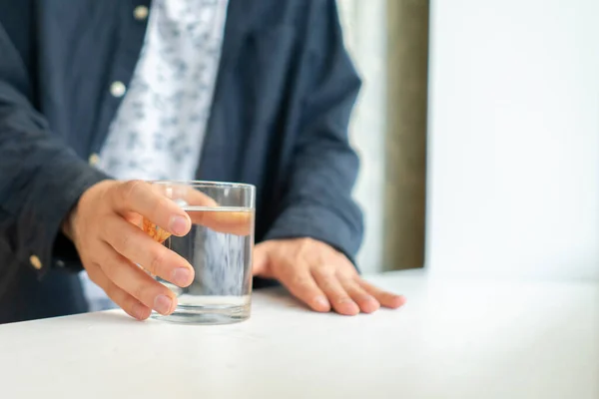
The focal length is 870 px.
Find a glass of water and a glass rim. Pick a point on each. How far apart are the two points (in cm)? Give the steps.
Glass of water: at (212, 250), depth: about 58.3 cm
Glass rim: at (206, 184), depth: about 59.0 cm
Difference across the image: about 4.5 cm
Depth difference = 59.0 - 58.3 = 0.7 cm
Distance = sqrt(difference across the image^2 + depth difference^2) = sqrt(4.5^2 + 0.7^2) = 4.6 cm
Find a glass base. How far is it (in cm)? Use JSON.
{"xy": [206, 314], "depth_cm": 58.9}
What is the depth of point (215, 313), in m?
0.591
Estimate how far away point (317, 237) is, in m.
0.760
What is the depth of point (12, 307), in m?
0.873
